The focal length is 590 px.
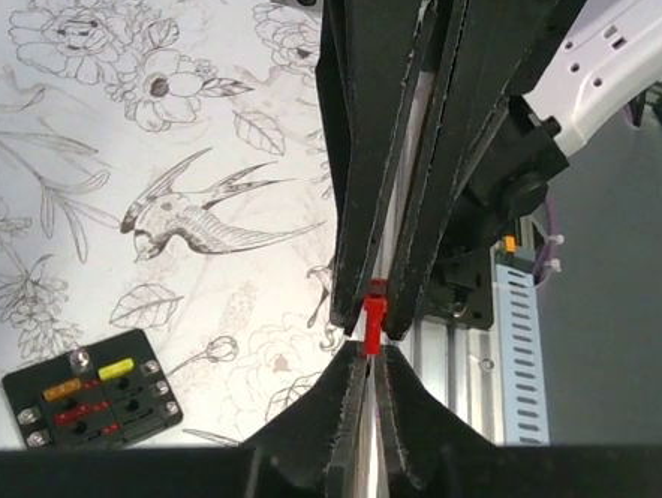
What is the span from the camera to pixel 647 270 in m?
0.575

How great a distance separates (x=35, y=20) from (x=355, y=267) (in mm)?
510

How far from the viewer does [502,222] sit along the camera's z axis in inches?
18.05

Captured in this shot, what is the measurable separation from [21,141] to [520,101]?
1.186ft

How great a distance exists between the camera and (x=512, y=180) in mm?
412

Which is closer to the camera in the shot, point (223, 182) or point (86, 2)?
point (223, 182)

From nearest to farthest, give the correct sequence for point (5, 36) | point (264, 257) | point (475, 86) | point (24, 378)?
1. point (475, 86)
2. point (24, 378)
3. point (264, 257)
4. point (5, 36)

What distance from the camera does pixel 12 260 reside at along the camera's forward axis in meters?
0.403

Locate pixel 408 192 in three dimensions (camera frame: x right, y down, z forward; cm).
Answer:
(1.6, -1.1, 11.8)

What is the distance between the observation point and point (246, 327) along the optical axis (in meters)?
0.423

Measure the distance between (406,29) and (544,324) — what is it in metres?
0.439

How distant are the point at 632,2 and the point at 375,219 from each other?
0.353m

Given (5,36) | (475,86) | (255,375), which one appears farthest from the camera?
(5,36)

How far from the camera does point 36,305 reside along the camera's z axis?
15.43 inches

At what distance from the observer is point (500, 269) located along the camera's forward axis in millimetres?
516

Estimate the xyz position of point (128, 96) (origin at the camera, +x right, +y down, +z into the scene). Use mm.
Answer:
(-167, -125, 506)

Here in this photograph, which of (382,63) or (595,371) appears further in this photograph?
(595,371)

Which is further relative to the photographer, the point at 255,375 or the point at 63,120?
the point at 63,120

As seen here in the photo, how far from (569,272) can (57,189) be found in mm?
439

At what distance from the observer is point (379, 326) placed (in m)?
0.126

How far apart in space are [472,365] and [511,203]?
0.131 metres

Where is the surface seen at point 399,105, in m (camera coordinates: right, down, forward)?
(0.013, -0.027, 0.113)

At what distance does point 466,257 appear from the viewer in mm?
492
